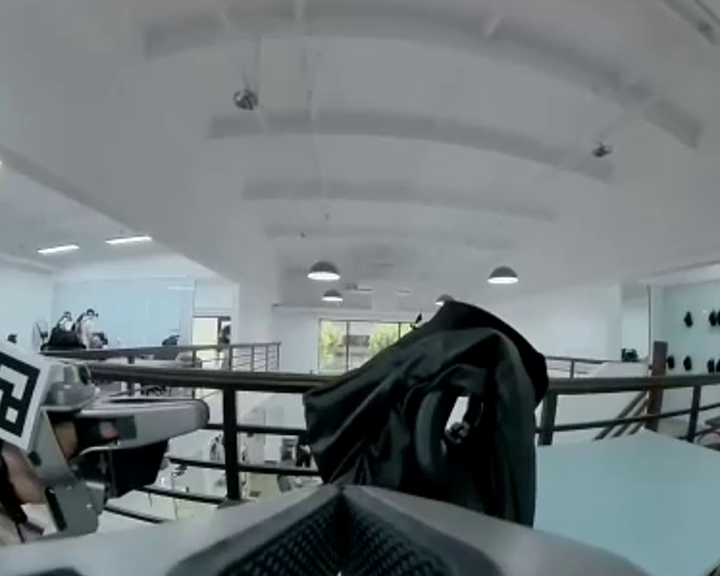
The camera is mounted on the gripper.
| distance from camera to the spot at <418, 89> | 2.9 metres |
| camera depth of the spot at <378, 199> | 5.0 metres |
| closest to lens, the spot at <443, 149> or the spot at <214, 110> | the spot at <214, 110> |
